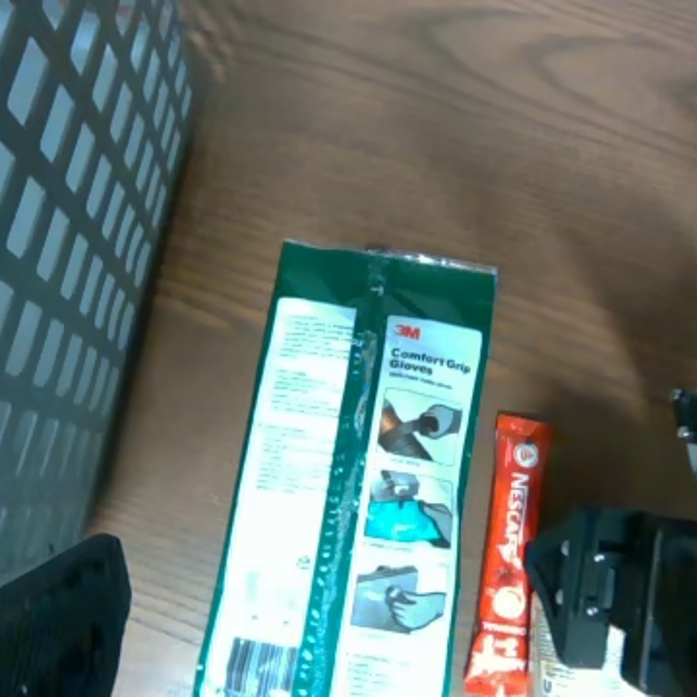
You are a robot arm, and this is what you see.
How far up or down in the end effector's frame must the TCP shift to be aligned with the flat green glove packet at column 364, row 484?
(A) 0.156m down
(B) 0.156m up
(A) 0.156m down
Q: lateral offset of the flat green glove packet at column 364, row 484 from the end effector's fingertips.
0.013m to the left.
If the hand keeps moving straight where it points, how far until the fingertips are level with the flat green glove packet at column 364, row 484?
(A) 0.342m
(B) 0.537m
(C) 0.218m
(C) 0.218m
